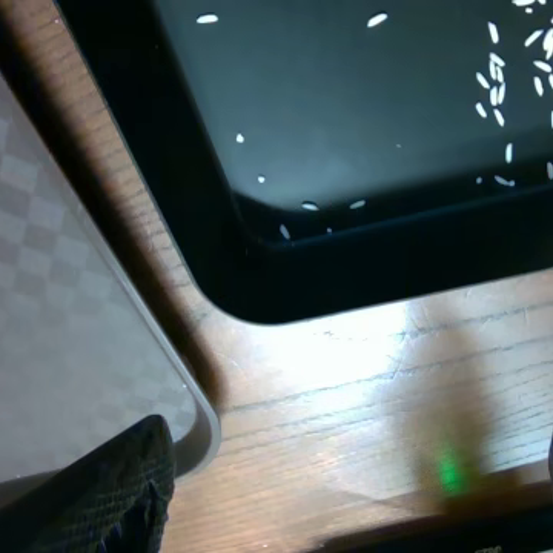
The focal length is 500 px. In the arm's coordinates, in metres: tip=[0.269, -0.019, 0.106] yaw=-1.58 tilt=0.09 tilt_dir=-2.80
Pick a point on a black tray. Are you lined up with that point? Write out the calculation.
Black tray: pixel (261, 76)
Going straight down, the gripper lands at: (343, 214)
Gap right in the picture ≈ -0.027 m
Gap up in the picture ≈ 0.052 m
Picture right, in the arm's axes = (cos(yaw), sin(yaw)) = (cos(-1.58), sin(-1.58)) = (-0.009, -1.000)
Picture up, in the arm's axes = (-sin(yaw), cos(yaw)) = (1.000, -0.009)
Move = gap right * picture right + gap up * picture up = -0.027 * (-0.009, -1.000) + 0.052 * (1.000, -0.009) = (0.052, 0.027) m
New position = tip + move = (0.269, -0.019) + (0.052, 0.027) = (0.321, 0.008) m
Distance to move = sqrt(0.052^2 + 0.027^2) = 0.059 m
Lined up (within 0.02 m)? 0.059 >= 0.02, so no
